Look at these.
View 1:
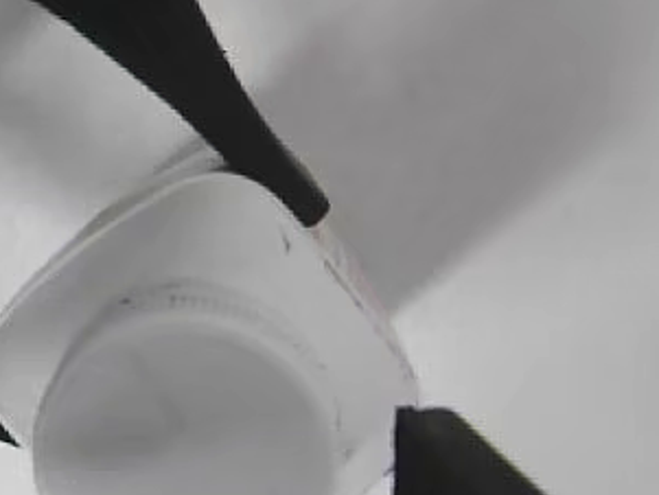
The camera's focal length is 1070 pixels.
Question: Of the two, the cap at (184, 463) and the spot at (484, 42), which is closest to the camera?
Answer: cap at (184, 463)

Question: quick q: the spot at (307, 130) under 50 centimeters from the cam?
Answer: Yes

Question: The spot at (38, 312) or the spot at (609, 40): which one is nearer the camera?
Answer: spot at (38, 312)

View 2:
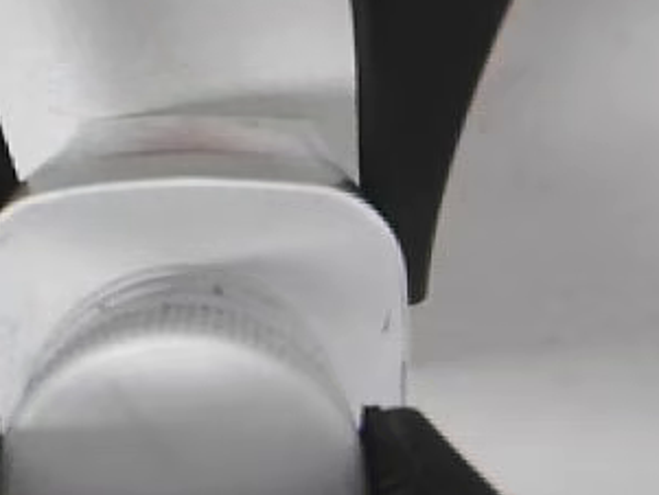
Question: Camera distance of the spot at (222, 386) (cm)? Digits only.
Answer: 10.5

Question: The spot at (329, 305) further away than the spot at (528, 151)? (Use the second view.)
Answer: No

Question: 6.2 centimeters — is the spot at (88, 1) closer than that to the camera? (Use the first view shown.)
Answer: No

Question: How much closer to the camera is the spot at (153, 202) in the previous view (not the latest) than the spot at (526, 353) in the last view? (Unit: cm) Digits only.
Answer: 7.7

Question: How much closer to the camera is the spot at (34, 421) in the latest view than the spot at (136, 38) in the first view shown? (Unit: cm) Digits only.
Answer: 3.5

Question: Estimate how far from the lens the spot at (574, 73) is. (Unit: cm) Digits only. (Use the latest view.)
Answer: 22.0

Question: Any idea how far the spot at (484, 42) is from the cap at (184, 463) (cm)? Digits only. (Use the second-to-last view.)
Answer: 13.9

